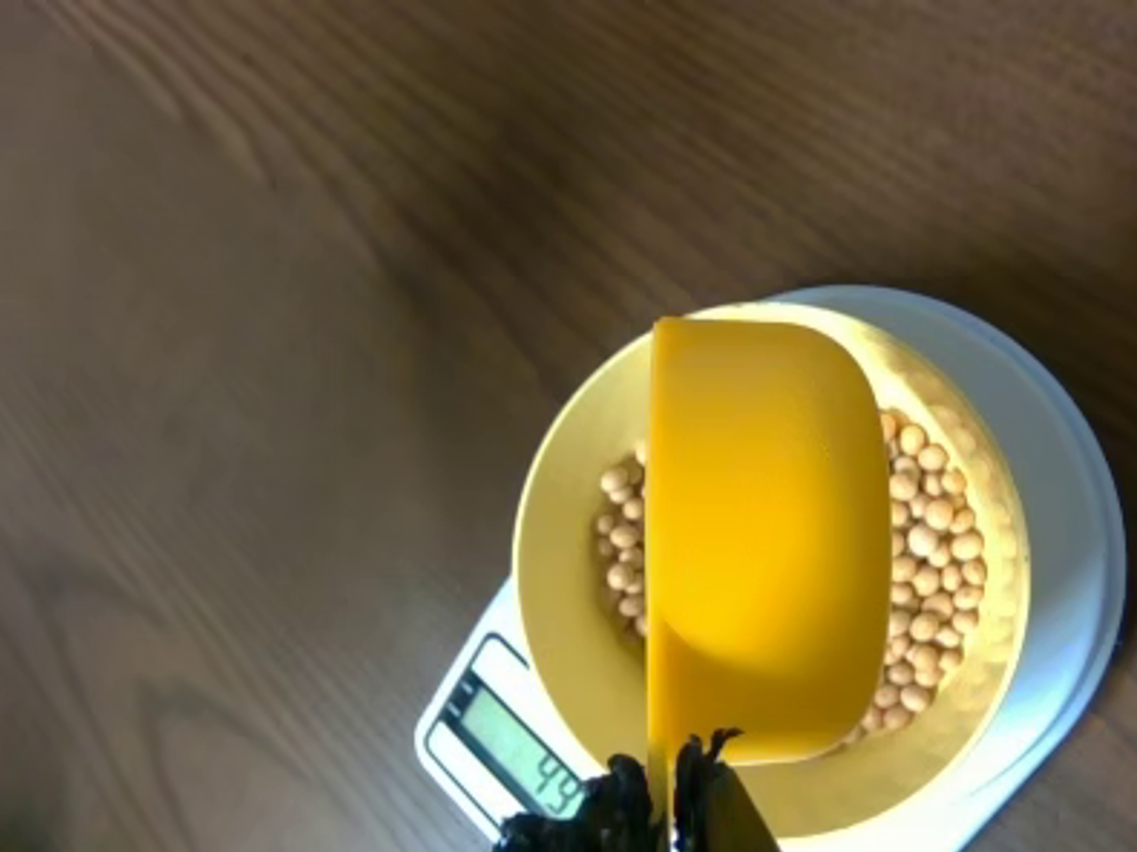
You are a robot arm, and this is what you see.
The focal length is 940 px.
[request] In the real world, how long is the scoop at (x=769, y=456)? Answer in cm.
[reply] Looks like 5.6 cm.
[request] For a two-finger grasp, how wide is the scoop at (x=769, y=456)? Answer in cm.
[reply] Something like 3.0 cm.
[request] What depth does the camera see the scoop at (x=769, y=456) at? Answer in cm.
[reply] It's roughly 11.6 cm from the lens.
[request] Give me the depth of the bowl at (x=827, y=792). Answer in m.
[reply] Close to 0.215 m.
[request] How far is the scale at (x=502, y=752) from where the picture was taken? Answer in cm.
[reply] I'd estimate 31.0 cm.
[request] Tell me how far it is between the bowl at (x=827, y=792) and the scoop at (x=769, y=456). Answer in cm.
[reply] That's roughly 12.6 cm.
